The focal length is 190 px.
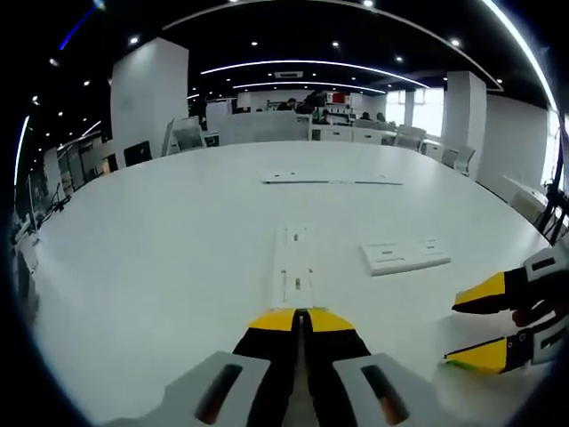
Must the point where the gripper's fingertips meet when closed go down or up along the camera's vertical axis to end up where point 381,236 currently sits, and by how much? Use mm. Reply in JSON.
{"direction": "up", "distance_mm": 31}

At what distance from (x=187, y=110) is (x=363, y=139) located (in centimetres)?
284.5

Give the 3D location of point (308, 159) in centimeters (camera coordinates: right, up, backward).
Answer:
(3.3, 18.0, -53.7)

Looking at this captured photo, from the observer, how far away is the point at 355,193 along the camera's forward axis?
0.322 meters

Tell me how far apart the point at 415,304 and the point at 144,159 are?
278.5 cm

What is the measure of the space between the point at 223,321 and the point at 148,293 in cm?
8.9

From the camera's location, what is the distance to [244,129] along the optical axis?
3.524 feet

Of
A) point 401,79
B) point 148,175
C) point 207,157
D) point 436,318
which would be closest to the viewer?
point 436,318

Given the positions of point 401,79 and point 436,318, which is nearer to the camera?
point 436,318

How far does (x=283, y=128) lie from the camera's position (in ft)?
3.446

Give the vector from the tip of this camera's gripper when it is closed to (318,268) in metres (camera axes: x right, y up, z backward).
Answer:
(0.023, 0.006, -0.047)

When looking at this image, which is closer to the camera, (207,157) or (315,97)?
(207,157)

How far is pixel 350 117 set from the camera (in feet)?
15.772

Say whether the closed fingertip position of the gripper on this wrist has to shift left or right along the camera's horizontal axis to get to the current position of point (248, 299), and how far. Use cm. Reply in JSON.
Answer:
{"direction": "left", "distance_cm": 3.7}

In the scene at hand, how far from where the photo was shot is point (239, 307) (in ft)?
0.435

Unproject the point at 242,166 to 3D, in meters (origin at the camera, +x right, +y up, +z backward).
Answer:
(-0.150, 0.147, -0.487)

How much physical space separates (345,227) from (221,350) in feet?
0.625

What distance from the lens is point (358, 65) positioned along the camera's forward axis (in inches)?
144.58

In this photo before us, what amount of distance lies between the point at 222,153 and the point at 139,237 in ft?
1.929

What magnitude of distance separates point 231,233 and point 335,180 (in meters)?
0.245

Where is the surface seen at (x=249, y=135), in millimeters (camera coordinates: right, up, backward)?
(-304, 543, -1093)

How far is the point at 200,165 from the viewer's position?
545 millimetres

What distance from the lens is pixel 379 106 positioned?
5393 millimetres

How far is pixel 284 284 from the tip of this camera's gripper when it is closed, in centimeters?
3.2

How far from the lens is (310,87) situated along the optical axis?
17.380 ft

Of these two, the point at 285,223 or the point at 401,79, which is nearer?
the point at 285,223

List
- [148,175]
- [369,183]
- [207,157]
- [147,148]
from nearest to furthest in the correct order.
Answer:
[369,183] < [148,175] < [207,157] < [147,148]
